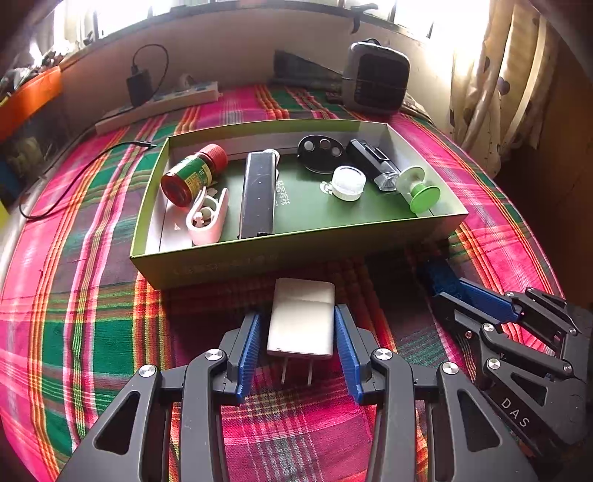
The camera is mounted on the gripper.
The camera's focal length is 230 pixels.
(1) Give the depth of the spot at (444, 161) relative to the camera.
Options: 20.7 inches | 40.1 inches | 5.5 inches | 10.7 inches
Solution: 10.7 inches
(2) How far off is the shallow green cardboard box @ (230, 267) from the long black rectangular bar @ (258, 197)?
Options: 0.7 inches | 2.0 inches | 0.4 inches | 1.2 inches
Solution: 2.0 inches
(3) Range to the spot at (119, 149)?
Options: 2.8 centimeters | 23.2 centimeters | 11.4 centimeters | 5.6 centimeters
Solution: 23.2 centimeters
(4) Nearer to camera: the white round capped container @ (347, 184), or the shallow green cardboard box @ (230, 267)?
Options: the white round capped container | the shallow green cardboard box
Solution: the shallow green cardboard box
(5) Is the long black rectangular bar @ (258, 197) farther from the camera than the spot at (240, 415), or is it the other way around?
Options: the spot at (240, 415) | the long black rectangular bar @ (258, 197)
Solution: the long black rectangular bar @ (258, 197)
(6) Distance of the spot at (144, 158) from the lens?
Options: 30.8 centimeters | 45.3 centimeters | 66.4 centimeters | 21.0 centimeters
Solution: 21.0 centimeters
